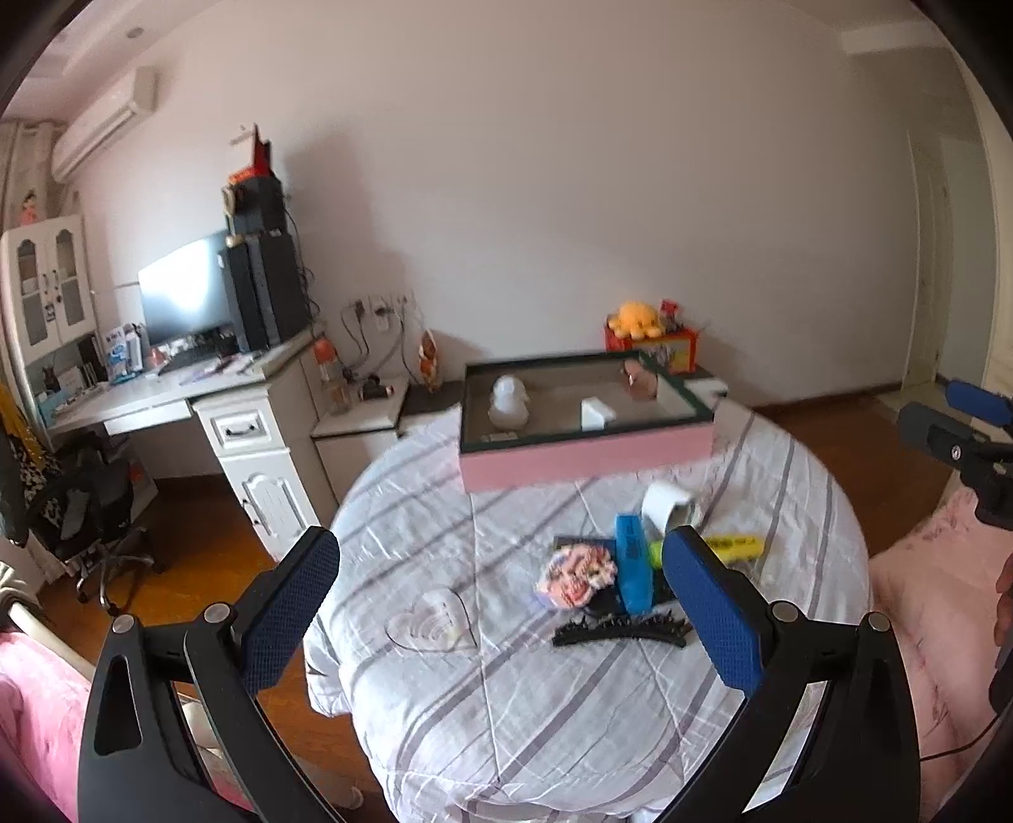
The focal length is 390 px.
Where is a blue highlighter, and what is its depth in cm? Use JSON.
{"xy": [634, 564], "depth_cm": 25.2}
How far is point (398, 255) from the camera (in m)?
1.309
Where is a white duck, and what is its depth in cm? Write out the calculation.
Position in the image: (510, 401)
Edges: (490, 403), (528, 404)
Size in the image = sqrt((528 - 490)^2 + (404 - 403)^2) = 38 px
True size ≈ 5.0 cm
Distance from the camera = focal length * true size / size in the image = 390 * 5.0 / 38 = 51.3 cm
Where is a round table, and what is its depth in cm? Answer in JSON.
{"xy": [539, 709], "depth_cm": 18.6}
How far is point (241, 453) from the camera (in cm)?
100.2
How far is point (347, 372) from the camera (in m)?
1.438
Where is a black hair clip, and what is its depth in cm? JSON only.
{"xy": [621, 632], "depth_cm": 22.4}
